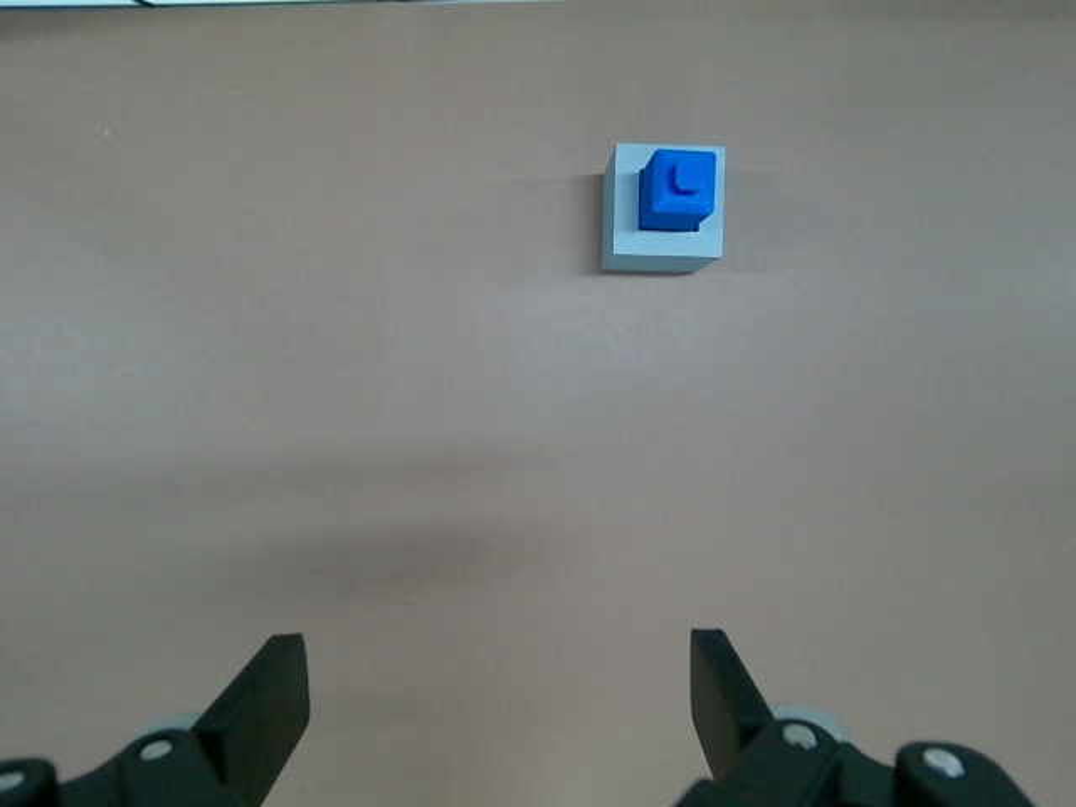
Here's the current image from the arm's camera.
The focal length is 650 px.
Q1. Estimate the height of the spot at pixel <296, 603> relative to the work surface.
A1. 0.0 inches

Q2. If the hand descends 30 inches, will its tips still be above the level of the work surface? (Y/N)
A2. N

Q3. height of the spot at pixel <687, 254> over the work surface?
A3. 2.9 inches

